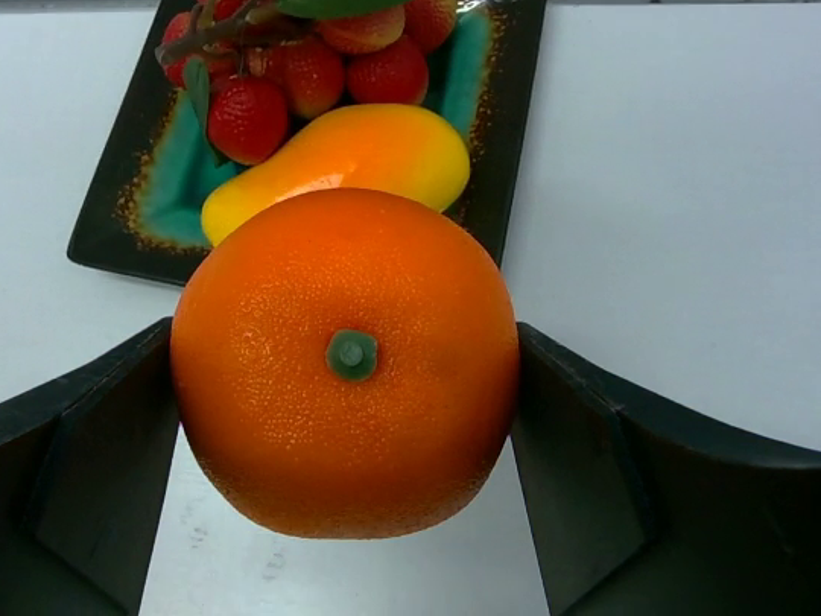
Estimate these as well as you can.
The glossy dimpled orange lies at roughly 0.105 m from the camera.
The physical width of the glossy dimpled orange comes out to 0.067 m.
